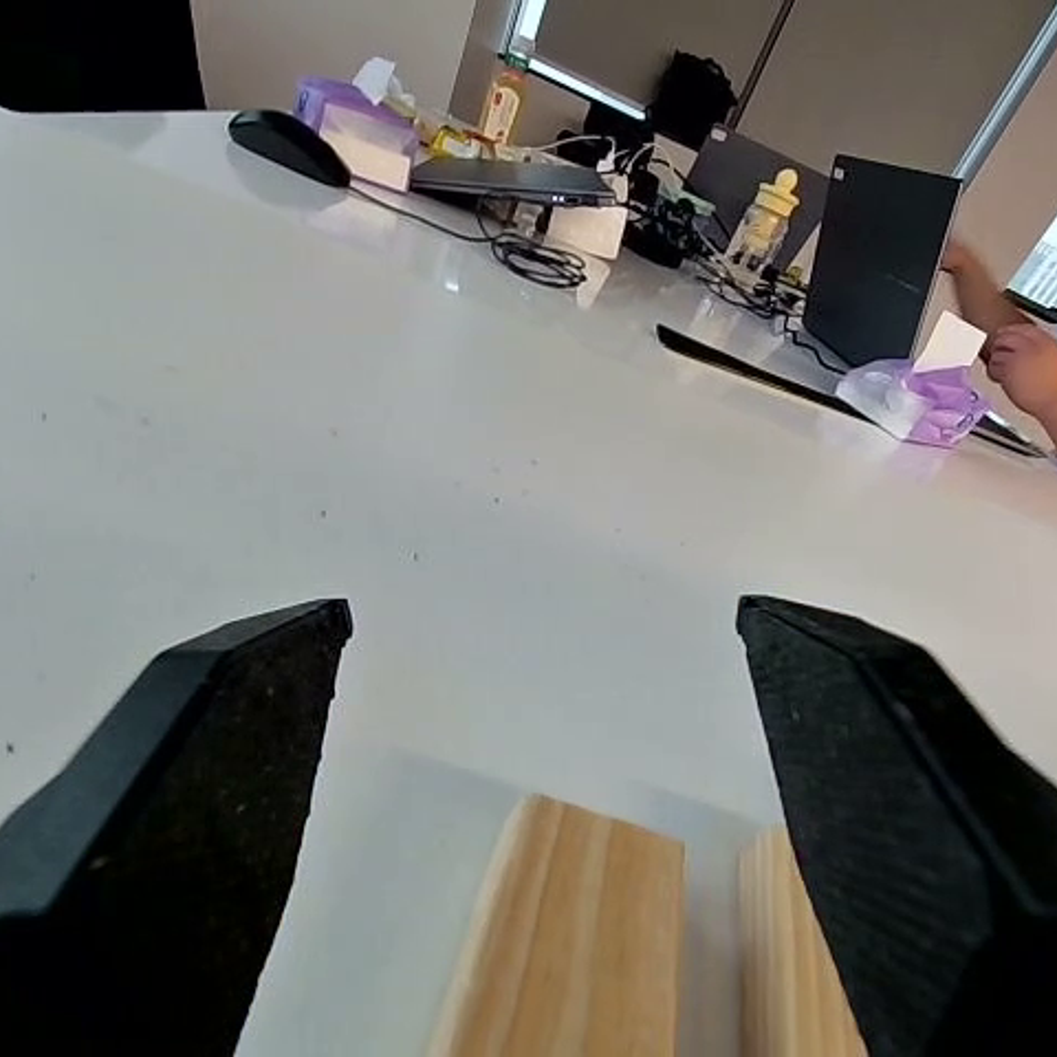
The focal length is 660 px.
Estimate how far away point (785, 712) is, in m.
0.086
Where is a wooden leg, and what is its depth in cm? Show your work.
Pixel: (571, 959)
Edge pixels: (471, 925), (680, 939)
Size in pixels = √((680 - 471)² + (939 - 925)²) = 209 px
Real size ≈ 3.7 cm
Distance = focal length × real size / size in pixels = 660 × 3.7 / 209 = 11.7 cm
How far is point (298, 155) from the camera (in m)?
0.571
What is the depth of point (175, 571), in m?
0.163
